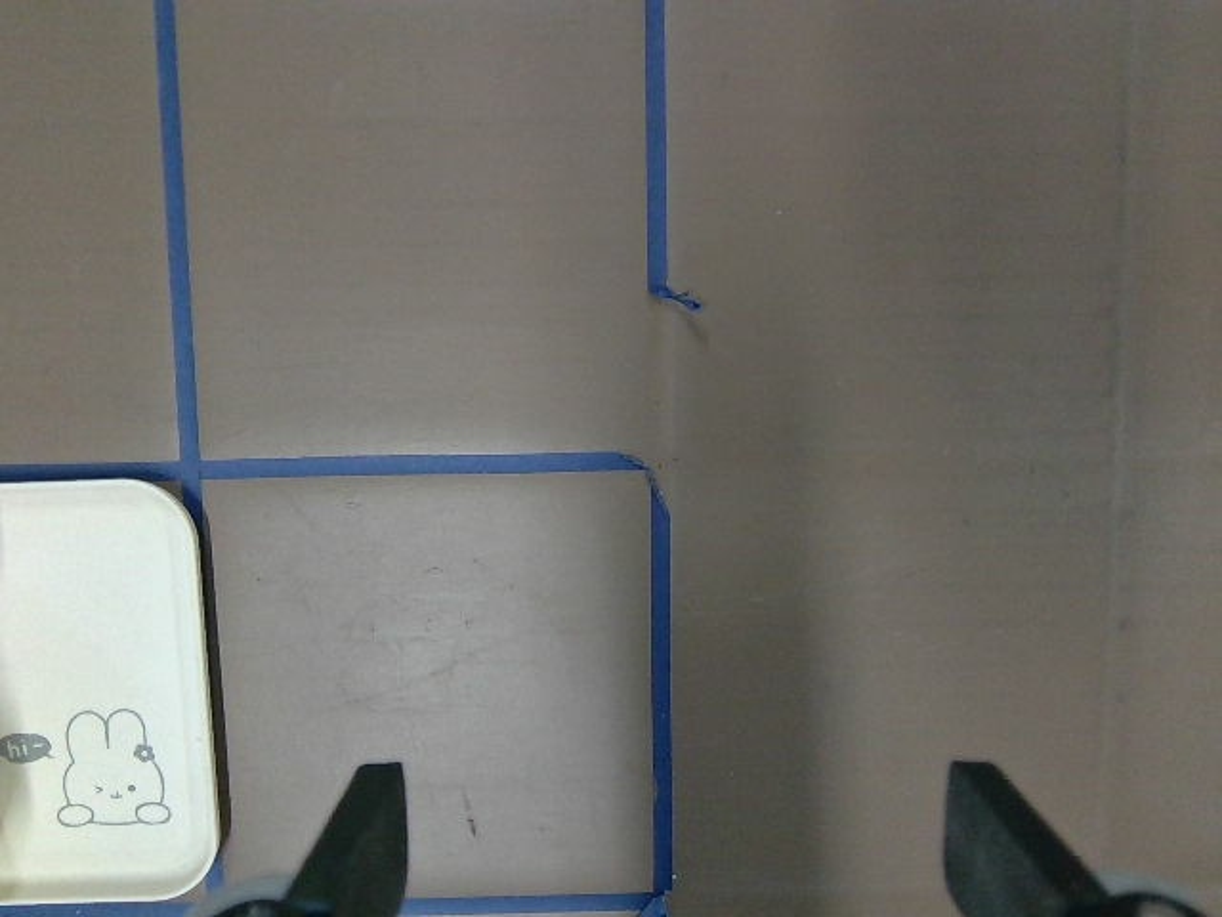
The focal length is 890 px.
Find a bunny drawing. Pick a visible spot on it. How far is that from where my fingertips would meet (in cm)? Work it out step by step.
Where the fingertips would meet: at (684, 779), depth ≈ 16.0 cm
Bunny drawing: at (111, 778), depth ≈ 46.7 cm
Ahead = object depth - fingertip depth = 46.7 - 16.0 = 30.7 cm
Right of the fingertips ≈ -27.9 cm
Down from the fingertips ≈ 11.0 cm
Distance = √(ahead² + right² + down²) = √(30.7² + (-27.9)² + 11.0²) = 42.9 cm
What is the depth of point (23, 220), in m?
0.442
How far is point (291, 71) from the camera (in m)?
0.438
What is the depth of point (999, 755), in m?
0.476
